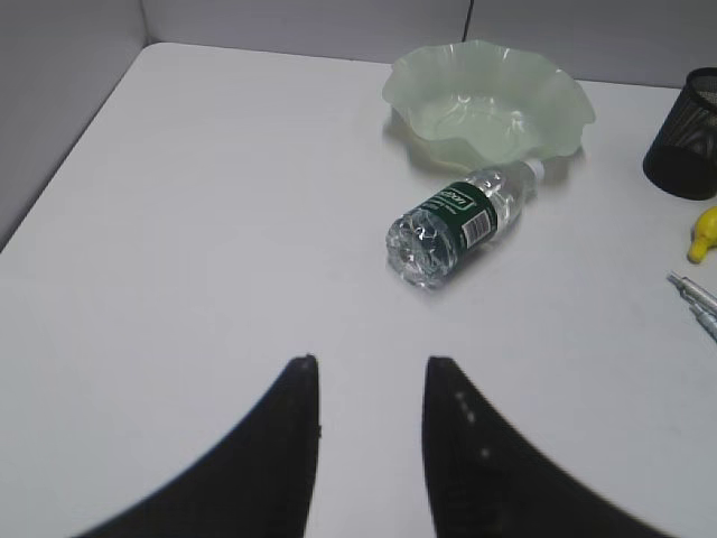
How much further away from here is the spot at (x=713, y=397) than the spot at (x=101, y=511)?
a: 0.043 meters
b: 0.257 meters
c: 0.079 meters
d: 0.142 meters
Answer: c
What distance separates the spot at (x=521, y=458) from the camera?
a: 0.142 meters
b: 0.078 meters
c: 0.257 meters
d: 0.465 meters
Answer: b
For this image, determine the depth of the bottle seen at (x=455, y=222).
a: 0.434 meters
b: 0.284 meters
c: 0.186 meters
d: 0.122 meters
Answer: a
